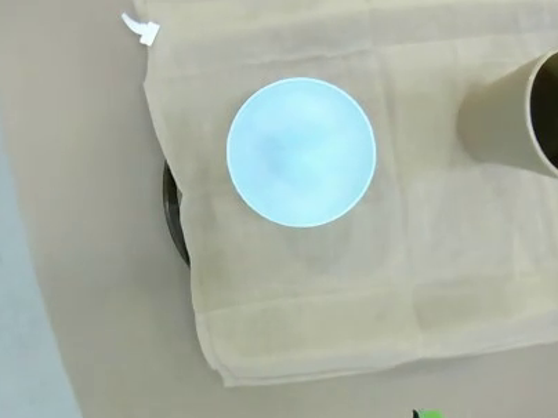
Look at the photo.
The breadth of the blue bowl is about 11.5 centimeters.
Seen from the camera, the blue bowl lies at a depth of 38.9 centimeters.
